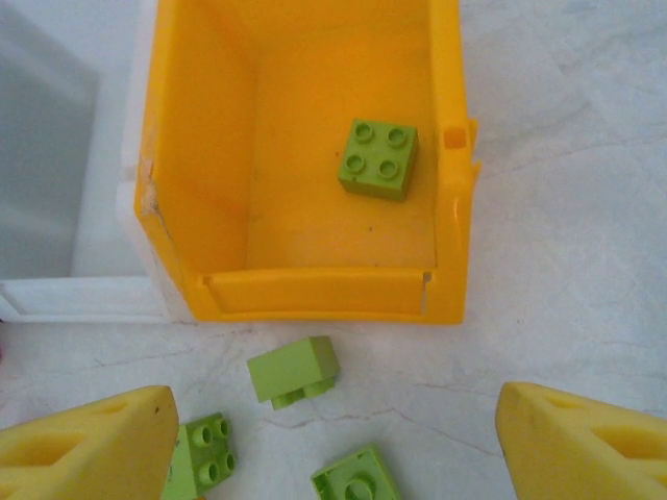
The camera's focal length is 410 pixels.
How far from the camera would you say pixel (126, 160) is? 15.9 centimeters.
Can you tell me whether pixel (395, 239) or pixel (35, 463) is closer to the camera? Pixel (35, 463).
Please tell me whether pixel (217, 175) or pixel (294, 299) is farther from the camera. Pixel (217, 175).
need distance pixel (35, 463) to pixel (395, 239) 16.2 centimeters.
How far does pixel (223, 185) lie from the point of view of this shot? 20.4 centimeters.
Please report the distance between the lens and pixel (299, 85). 23.3 centimeters.
Find the distance between pixel (299, 85) and pixel (217, 175). 7.7 centimeters.
